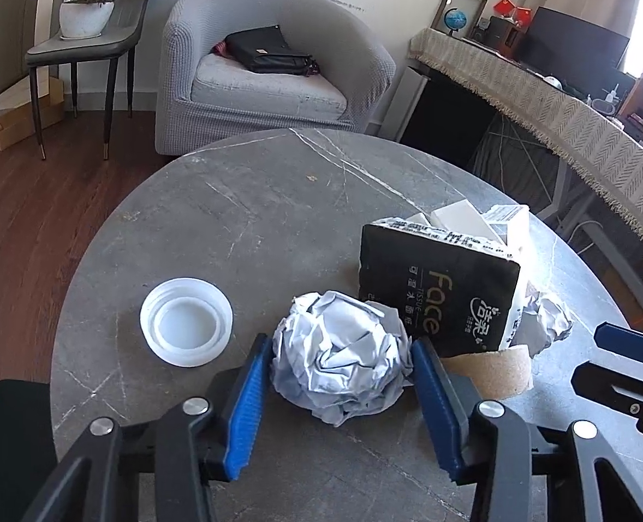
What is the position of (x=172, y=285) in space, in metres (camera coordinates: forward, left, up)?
(0.140, 0.067, -0.011)

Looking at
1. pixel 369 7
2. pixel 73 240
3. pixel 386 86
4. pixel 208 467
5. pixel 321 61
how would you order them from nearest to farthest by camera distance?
1. pixel 208 467
2. pixel 73 240
3. pixel 386 86
4. pixel 321 61
5. pixel 369 7

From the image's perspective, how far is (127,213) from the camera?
17.6 centimetres

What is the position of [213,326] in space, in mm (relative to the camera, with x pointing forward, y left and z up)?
(142, 48, -29)

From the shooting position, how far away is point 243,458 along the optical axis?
0.07 m

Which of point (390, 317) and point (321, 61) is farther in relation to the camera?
point (321, 61)

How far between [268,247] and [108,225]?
97 millimetres

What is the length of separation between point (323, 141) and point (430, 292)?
228 millimetres

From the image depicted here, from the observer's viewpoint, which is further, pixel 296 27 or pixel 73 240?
pixel 296 27

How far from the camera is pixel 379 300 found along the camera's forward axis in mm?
152

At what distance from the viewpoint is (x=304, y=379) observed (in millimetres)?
100

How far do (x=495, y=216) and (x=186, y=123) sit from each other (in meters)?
0.92

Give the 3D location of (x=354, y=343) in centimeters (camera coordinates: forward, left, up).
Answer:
(10.9, -1.1, -2.7)

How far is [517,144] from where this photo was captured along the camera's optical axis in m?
1.35

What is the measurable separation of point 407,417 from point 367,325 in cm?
6.0

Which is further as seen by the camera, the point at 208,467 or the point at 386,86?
the point at 386,86

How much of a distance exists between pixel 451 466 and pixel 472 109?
169.5 cm

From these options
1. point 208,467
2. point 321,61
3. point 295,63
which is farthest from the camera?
point 321,61

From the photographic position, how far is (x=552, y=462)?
57 millimetres

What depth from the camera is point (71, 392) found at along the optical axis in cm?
10.0

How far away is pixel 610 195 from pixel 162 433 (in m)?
0.96

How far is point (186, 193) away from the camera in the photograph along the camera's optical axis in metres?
0.20

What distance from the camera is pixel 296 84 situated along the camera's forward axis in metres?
0.94
